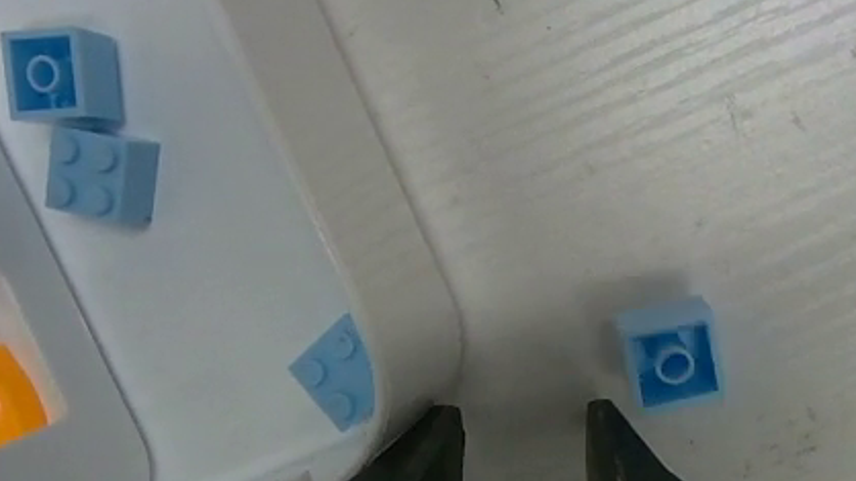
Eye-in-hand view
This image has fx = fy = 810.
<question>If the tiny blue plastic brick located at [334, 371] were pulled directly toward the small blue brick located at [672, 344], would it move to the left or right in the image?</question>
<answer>right</answer>
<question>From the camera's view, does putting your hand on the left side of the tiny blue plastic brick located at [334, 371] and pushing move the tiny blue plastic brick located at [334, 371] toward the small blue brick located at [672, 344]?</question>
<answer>yes</answer>
